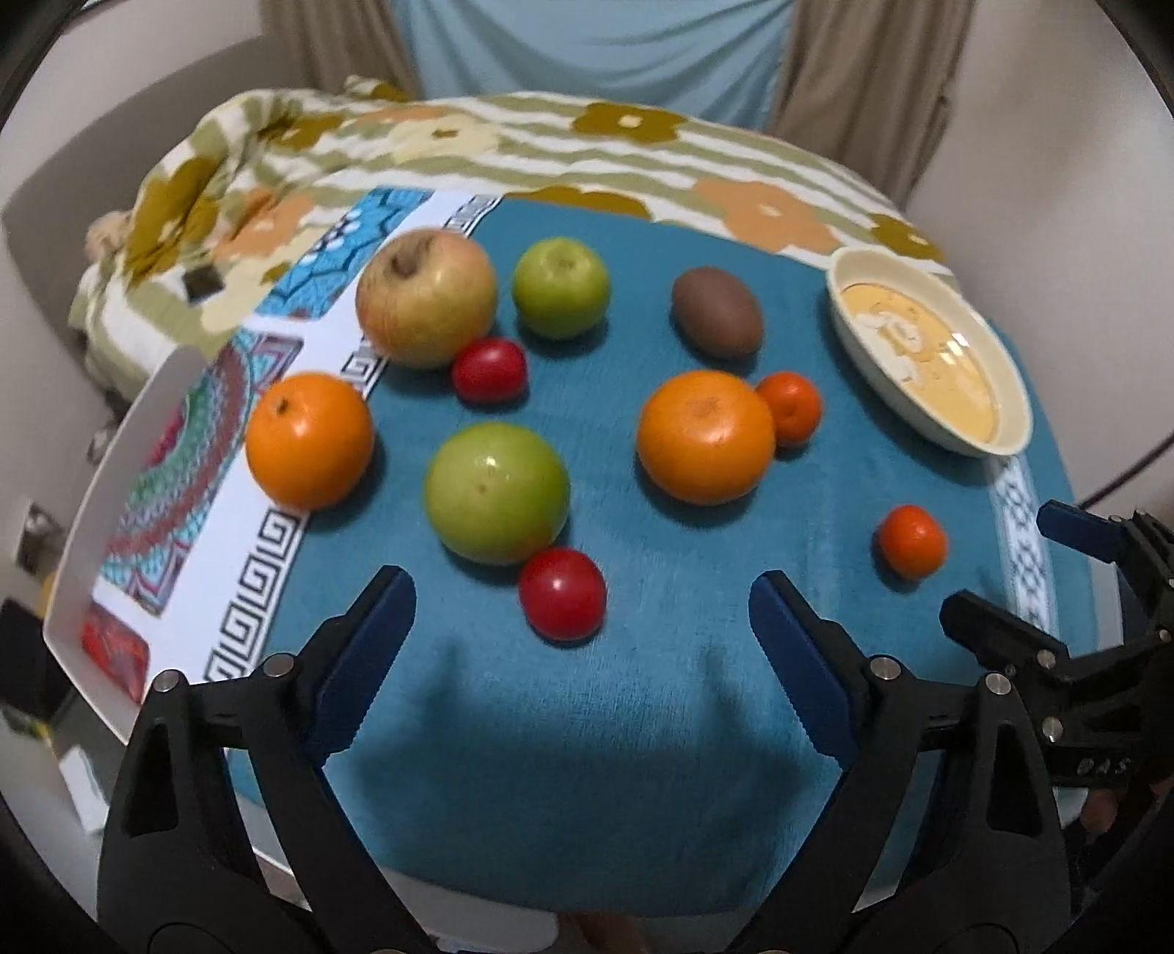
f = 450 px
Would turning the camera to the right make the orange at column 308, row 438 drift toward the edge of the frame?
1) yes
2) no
1
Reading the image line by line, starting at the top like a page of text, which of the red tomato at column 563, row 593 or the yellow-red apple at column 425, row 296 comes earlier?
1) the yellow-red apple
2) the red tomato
1
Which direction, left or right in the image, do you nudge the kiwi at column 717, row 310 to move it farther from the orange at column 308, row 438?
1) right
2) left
1
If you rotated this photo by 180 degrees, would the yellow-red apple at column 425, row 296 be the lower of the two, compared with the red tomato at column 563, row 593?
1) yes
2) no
1
